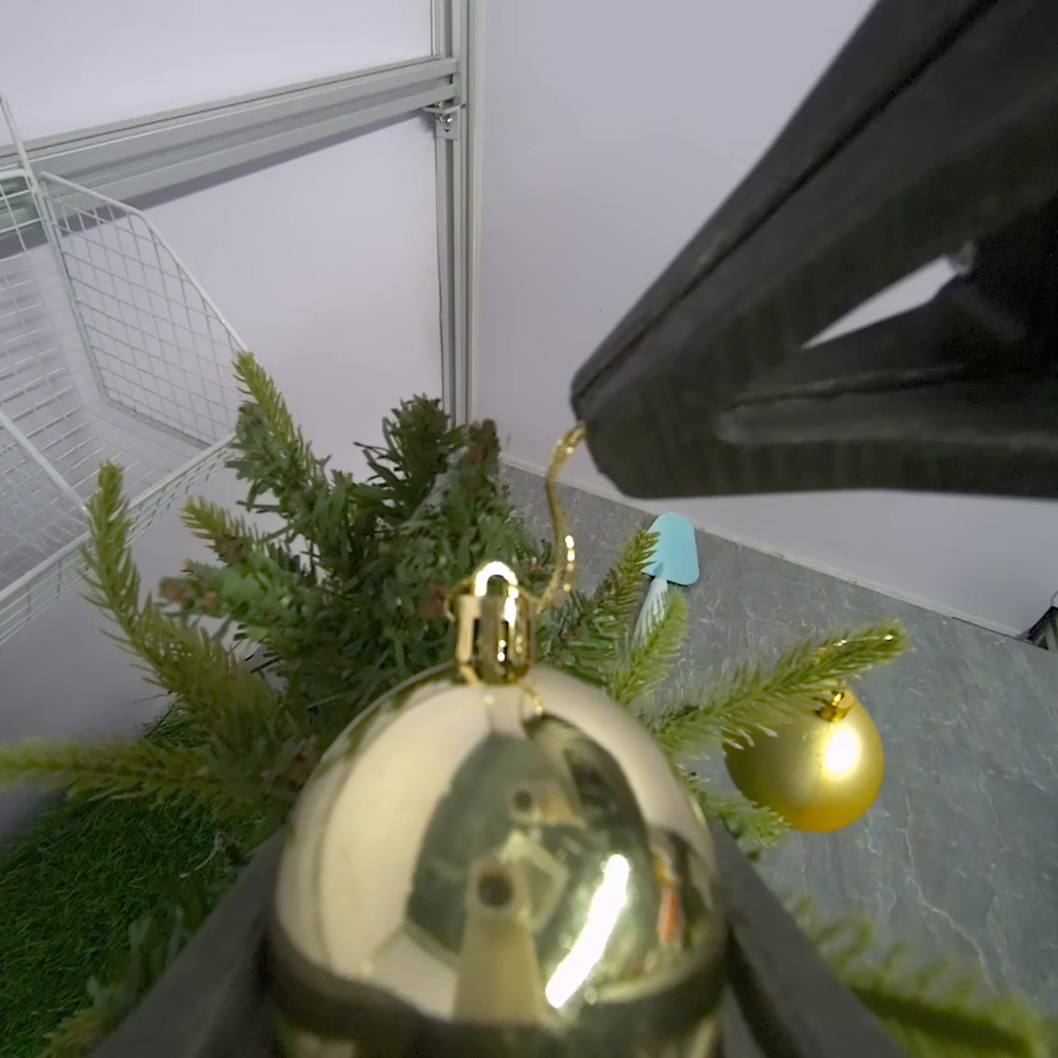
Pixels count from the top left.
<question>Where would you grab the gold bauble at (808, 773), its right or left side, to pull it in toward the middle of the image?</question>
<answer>Left</answer>
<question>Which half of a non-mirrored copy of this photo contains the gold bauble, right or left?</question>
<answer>Right</answer>
